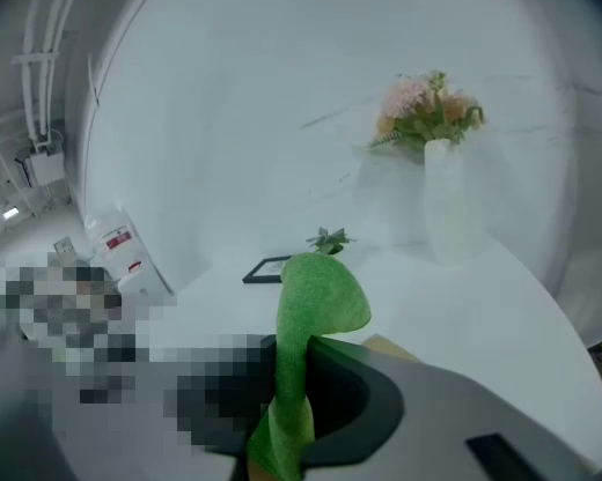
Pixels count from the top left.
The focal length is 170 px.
Operator: Which is nearer to the camera, would you say: the green cloth located at <314, 297> or the book located at <395, 348>?
Robot: The green cloth is nearer the lens.
Operator: How far would I have to move to get from the green cloth located at <314, 297> to the book located at <395, 348> in a straight line? [m]
Robot: Looks like 0.110 metres.
Operator: So how far is pixel <318, 315> from pixel <302, 194>? [m]
Robot: Approximately 0.351 metres.
Operator: Let me know how far beyond pixel <402, 183> pixel <302, 194> sits along the viewing direction. [m]
Robot: Looks like 0.093 metres.
Operator: How far into the scene is pixel <170, 316>, counting from the camera? [m]
Robot: 0.410 metres or so.
Operator: i need the depth for pixel <168, 187>
[m]
Robot: 0.608 metres from the camera.
